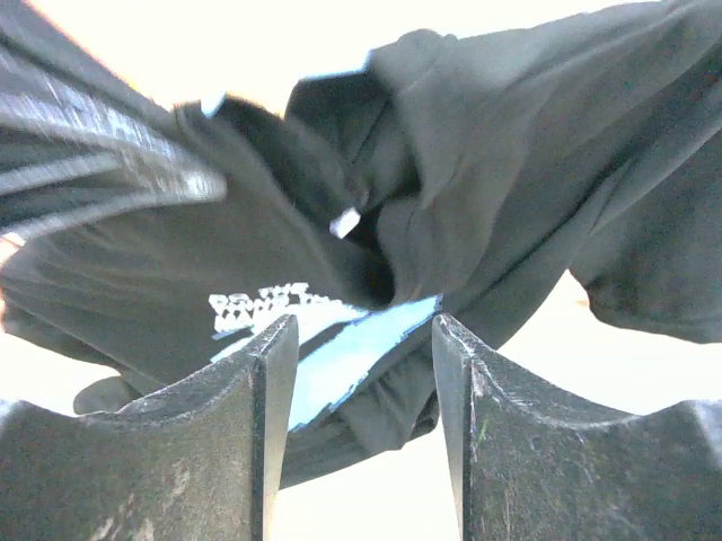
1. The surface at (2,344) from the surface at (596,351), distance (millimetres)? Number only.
618
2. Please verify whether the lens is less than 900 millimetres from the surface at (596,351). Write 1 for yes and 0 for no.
1
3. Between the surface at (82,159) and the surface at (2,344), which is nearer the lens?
surface at (82,159)
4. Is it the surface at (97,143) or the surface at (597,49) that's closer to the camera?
surface at (97,143)
